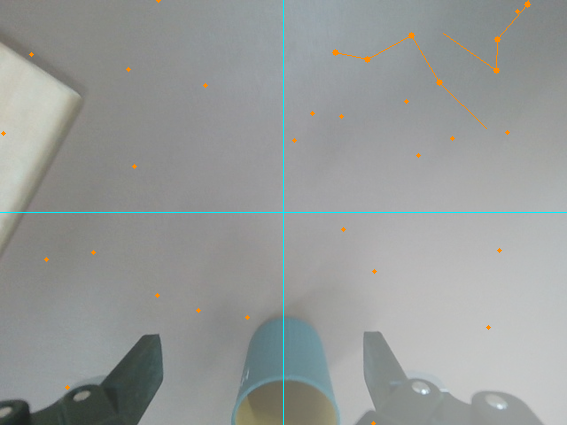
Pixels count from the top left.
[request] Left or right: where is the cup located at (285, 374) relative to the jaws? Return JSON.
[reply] {"answer": "right"}
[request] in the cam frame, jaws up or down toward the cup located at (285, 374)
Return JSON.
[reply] {"answer": "down"}
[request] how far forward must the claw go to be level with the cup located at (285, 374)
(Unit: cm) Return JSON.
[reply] {"answer_cm": 7.2}
